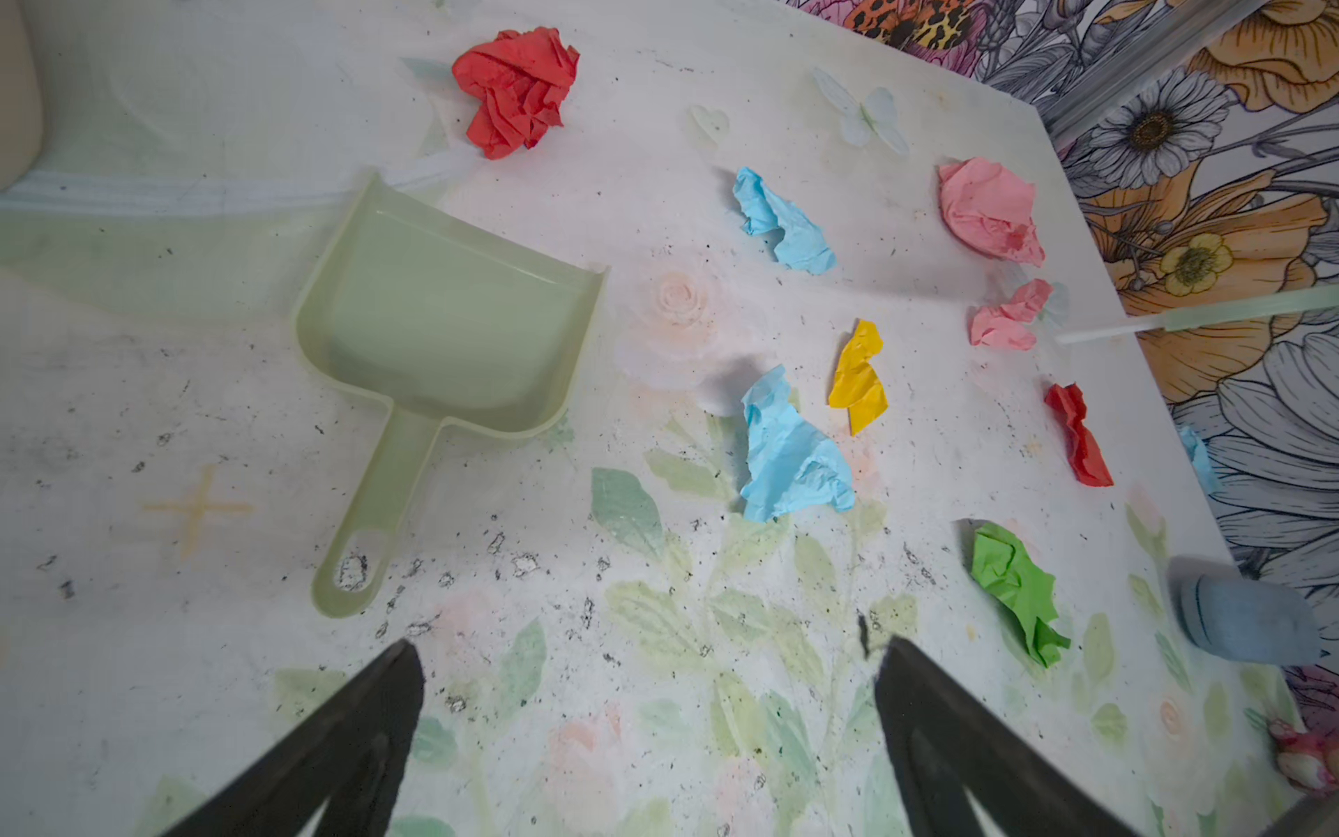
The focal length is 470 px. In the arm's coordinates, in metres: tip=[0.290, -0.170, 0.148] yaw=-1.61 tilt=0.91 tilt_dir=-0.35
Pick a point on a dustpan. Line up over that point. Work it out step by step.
Dustpan: at (448, 319)
Spot straight below the gripper: (538, 640)
Error right in the image ~ -0.057 m
Error up in the image ~ 0.141 m
Image right, in the arm's axes = (cos(yaw), sin(yaw)) = (cos(-1.61), sin(-1.61)) = (-0.039, -0.999)
Image up, in the arm's axes = (-sin(yaw), cos(yaw)) = (0.999, -0.039)
Move = error right * image right + error up * image up = -0.057 * (-0.039, -0.999) + 0.141 * (0.999, -0.039) = (0.143, 0.051) m
Target = tip + move = (0.290, -0.170) + (0.143, 0.051) = (0.433, -0.119) m
Length of the move = sqrt(0.143**2 + 0.051**2) = 0.152 m
Lined up already (within 0.02 m)? 0.152 >= 0.02, so no
